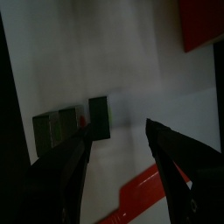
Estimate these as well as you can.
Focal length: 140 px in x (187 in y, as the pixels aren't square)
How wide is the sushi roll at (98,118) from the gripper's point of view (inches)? 0.8 in
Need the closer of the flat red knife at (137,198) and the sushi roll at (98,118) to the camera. the sushi roll
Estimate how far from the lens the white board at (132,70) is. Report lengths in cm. 18.7 cm
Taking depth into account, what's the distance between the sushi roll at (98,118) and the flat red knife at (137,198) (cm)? 11.2 cm
